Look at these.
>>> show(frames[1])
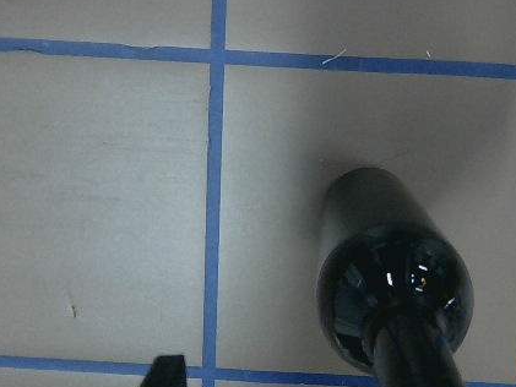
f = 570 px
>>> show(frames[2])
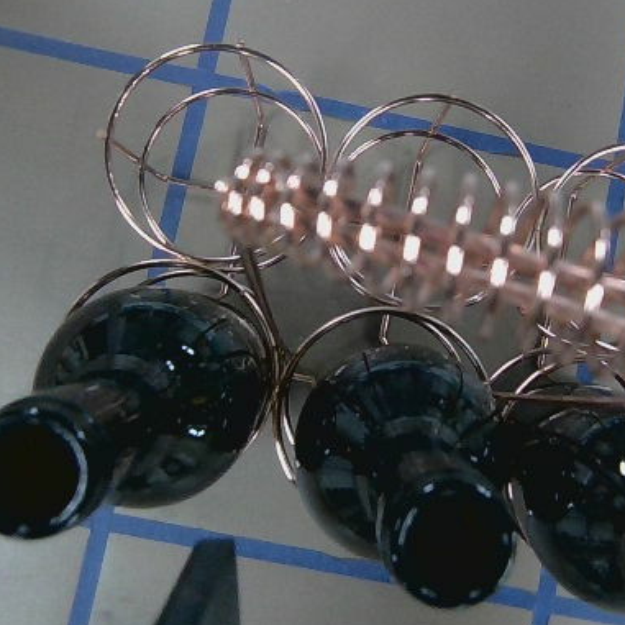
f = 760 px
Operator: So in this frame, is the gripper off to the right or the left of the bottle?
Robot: right
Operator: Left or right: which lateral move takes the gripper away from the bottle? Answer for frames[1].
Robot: left
